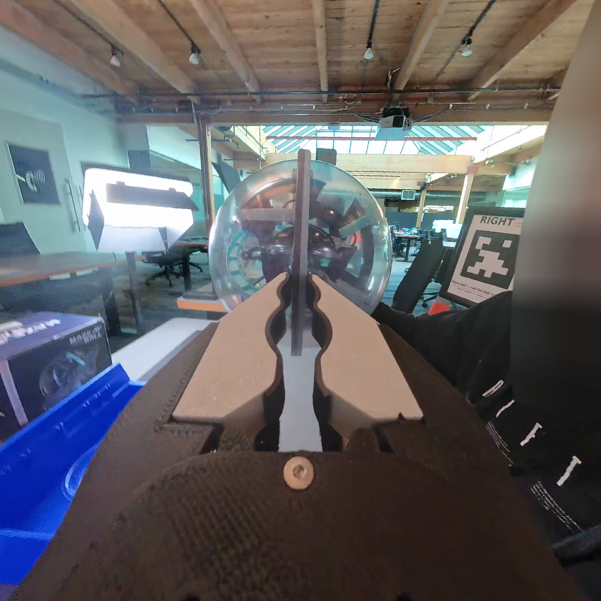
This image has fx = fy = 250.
Checking: how far is the surface at (550, 536) from my camera right now, in meters?
Answer:
roughly 0.25 m
Relative to the camera, is the surface at (550, 79) farther off than the surface at (2, 65)?
Answer:
yes
Tell me the distance from the viewpoint to the surface at (449, 99). In meters, please.
Answer:
roughly 4.42 m
From the camera's point of view, is the surface at (13, 62) more than 8 m away?
Answer:
no
What is the distance between the camera and the surface at (215, 433), in meters?
Answer:
roughly 0.06 m
Estimate the distance from the camera to the surface at (151, 218). In meters, please.
Answer:
roughly 0.75 m
